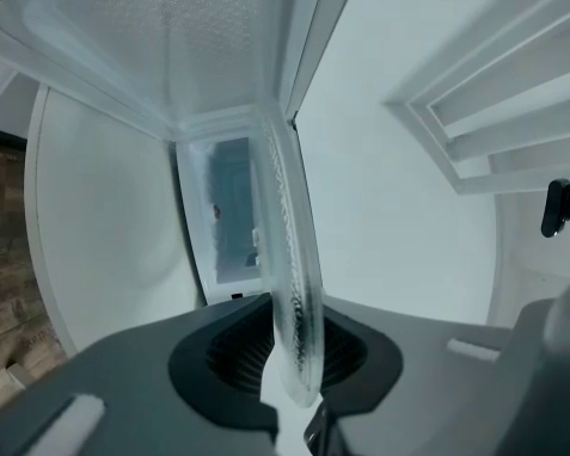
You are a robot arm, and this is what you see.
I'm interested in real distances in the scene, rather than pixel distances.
Between pixel [363, 108] and pixel [164, 267], the distance is 92 cm.
The distance from pixel [375, 217] to pixel [428, 173] is 40 cm.
The picture puts pixel [164, 267] at a depth of 26 cm.
The picture puts pixel [375, 217] at a depth of 73 cm.
The distance between the camera and pixel [243, 272] comes out to 37 cm.
Pixel [243, 272] and pixel [329, 155] sit about 56 cm from each other.
